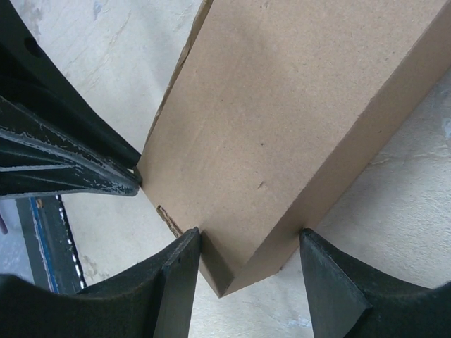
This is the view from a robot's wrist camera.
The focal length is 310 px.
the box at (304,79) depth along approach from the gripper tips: 0.021 m.
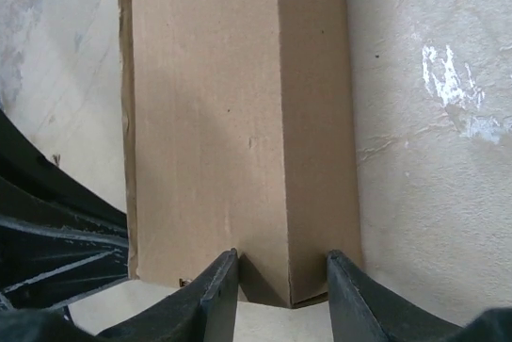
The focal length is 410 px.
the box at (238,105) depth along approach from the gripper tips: 0.039 m.
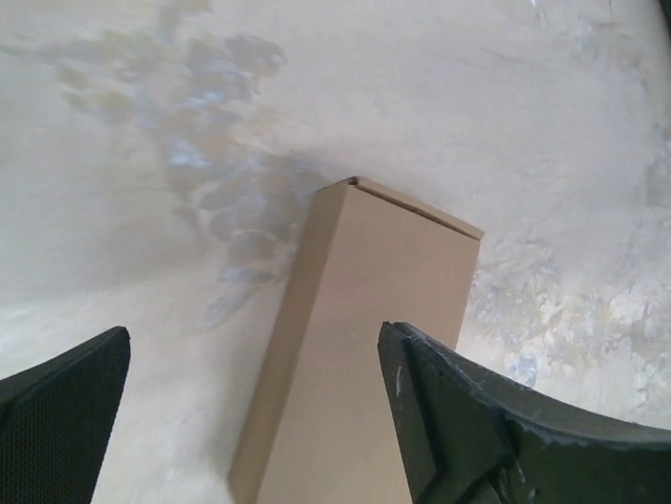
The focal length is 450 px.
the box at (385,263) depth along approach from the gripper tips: 0.073 m.
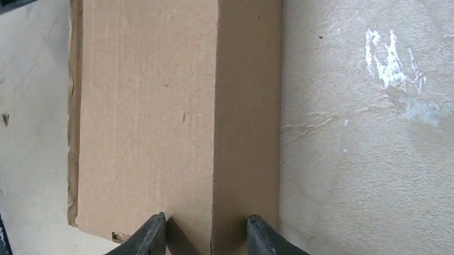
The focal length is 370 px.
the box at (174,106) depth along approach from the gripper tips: 0.030 m.
